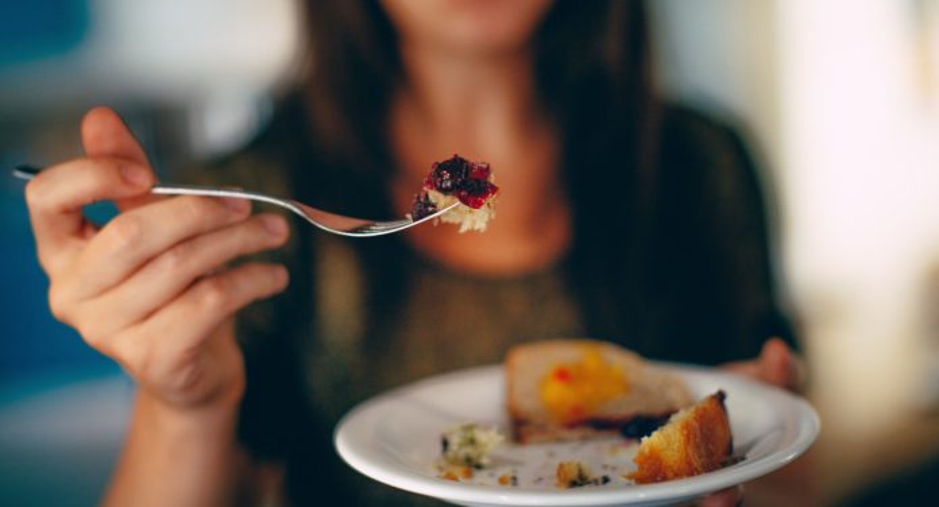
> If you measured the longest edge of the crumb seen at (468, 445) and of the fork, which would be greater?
The fork
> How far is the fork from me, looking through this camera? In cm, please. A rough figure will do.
48 cm
